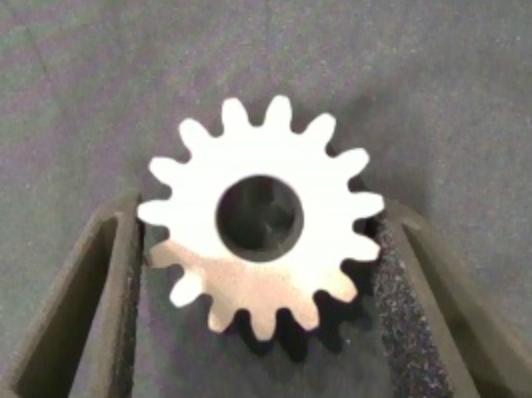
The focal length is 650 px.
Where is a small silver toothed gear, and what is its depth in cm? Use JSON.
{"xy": [251, 285], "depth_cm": 11.7}
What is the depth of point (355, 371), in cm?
14.1
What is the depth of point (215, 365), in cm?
14.3
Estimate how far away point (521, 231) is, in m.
0.136
